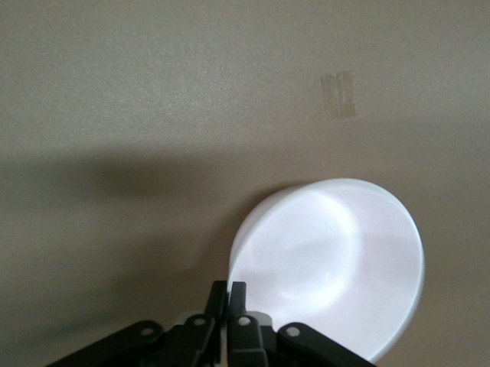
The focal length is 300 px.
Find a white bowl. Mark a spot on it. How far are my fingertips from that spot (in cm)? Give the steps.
Where the fingertips would meet: at (228, 298), depth ~ 16.4 cm
White bowl: at (327, 255), depth ~ 20.2 cm
Ahead = object depth - fingertip depth = 20.2 - 16.4 = 3.8 cm
Right of the fingertips ~ 6.5 cm
Down from the fingertips ~ -1.5 cm
Distance = sqrt(ahead**2 + right**2 + down**2) = sqrt(3.8**2 + 6.5**2 + (-1.5)**2) = 7.7 cm
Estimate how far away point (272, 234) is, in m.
0.189
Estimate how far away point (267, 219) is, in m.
0.186
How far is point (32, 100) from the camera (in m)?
0.144
